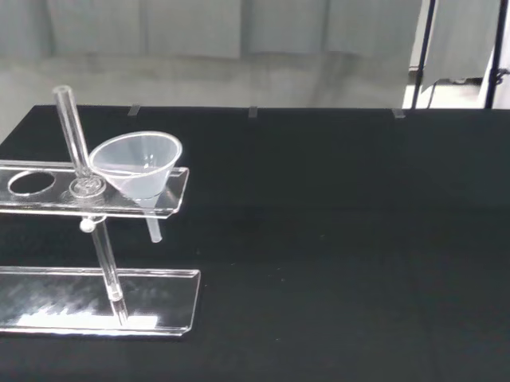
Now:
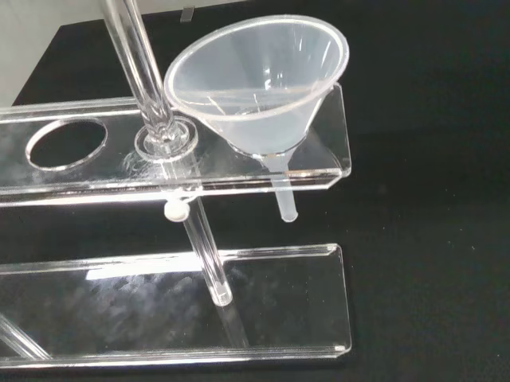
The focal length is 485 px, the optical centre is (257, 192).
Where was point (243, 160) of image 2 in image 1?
[128, 201]
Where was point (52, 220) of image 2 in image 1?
[7, 240]
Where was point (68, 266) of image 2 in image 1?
[15, 270]
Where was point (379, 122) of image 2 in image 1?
[249, 197]
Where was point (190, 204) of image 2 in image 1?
[96, 224]
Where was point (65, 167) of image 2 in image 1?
[29, 194]
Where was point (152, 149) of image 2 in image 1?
[78, 190]
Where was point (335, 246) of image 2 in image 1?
[197, 271]
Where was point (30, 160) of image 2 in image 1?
[10, 189]
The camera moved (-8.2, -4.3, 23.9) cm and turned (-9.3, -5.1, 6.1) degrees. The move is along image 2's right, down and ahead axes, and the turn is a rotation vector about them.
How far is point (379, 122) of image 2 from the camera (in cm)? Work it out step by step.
Same point in image 1: (249, 197)
Lens distortion: small
Without the rotation = (249, 197) rotated by (9.3, 5.1, -6.1) degrees = (289, 116)
Disparity in x = 289 − 379 = -90 px
Pixels from centre = 289 − 257 = 32 px
Depth = (focal length × move right − pixels from centre × move ahead) ÷ disparity = (485 × (-8.2) − 32 × 23.9) ÷ (-90) = (-3977 − 764.8) ÷ (-90) = -4741.8 ÷ (-90) = 52.7 cm
